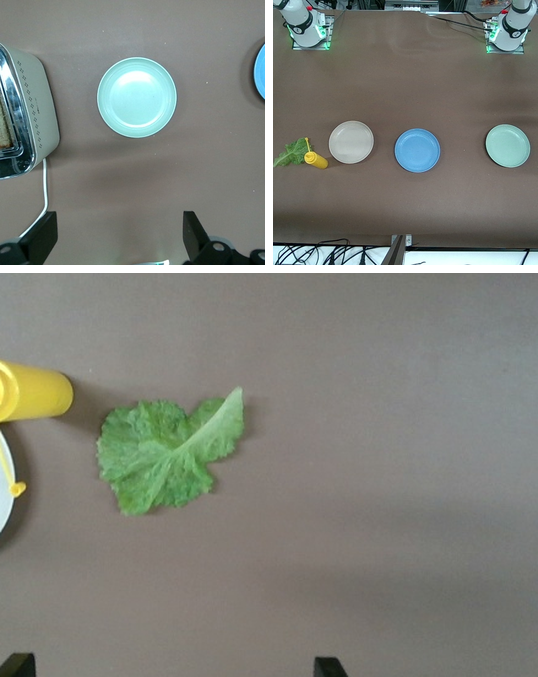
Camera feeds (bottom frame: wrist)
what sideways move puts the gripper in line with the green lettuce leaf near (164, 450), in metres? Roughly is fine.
Looks like 0.03 m to the left.
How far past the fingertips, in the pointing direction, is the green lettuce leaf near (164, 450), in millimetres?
Around 321 mm forward.
